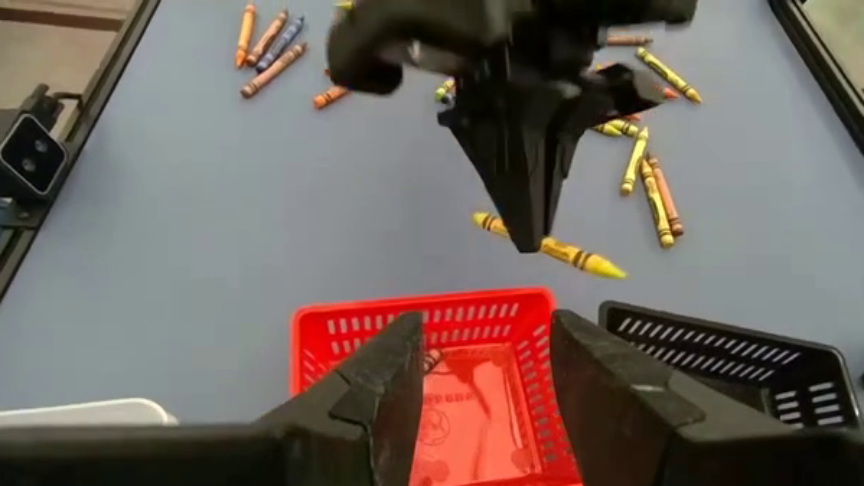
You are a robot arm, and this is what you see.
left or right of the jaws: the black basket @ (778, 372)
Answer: Right
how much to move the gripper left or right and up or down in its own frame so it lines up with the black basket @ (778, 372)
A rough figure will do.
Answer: 0.21 metres to the right, then 0.12 metres down
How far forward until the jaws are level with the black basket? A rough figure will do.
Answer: 0.17 metres
